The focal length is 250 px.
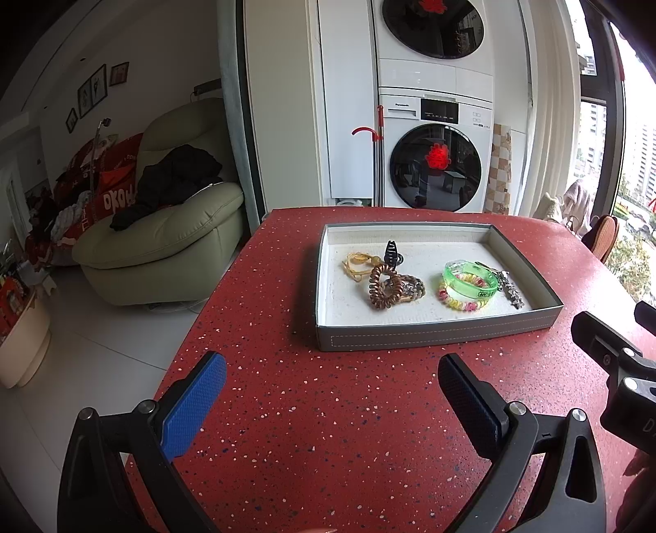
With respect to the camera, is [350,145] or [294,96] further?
[350,145]

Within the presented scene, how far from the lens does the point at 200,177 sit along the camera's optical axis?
40.08 inches

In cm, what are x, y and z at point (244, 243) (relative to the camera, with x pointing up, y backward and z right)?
(18.8, -121.9, -43.3)

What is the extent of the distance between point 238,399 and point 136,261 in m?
0.992

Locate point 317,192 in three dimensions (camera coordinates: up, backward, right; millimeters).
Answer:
(365, -1011, -57)

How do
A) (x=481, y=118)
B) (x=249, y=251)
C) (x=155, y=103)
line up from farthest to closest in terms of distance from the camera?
(x=155, y=103) > (x=481, y=118) > (x=249, y=251)

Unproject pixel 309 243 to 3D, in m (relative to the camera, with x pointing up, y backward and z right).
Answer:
(0.061, -0.413, -0.035)

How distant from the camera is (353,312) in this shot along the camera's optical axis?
0.275 meters

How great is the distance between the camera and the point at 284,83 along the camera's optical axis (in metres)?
0.731

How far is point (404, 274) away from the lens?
0.309 metres

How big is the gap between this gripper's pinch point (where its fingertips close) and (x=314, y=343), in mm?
122

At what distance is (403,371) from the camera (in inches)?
8.36

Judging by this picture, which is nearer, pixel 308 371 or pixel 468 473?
pixel 468 473

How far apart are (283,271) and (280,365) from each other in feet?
0.521

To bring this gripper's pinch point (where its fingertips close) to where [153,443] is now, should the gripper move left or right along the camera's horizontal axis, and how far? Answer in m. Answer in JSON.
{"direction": "left", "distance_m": 0.049}

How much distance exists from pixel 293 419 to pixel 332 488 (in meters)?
0.068

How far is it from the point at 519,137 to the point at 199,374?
5.699 feet

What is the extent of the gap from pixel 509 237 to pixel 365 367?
15.79 inches

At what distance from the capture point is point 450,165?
1083mm

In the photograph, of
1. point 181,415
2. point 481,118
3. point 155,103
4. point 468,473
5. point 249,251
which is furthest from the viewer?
point 155,103

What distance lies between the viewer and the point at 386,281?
0.990 ft

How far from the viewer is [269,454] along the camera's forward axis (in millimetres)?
158

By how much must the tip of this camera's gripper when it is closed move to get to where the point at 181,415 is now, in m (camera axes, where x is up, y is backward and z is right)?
(-0.010, 0.066, -0.049)

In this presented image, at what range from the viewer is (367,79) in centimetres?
91.3

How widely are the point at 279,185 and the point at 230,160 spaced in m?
0.446

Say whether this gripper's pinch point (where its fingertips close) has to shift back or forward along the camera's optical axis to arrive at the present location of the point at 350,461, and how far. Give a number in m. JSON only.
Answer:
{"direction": "forward", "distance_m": 0.021}

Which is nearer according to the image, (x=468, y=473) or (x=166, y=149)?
(x=468, y=473)
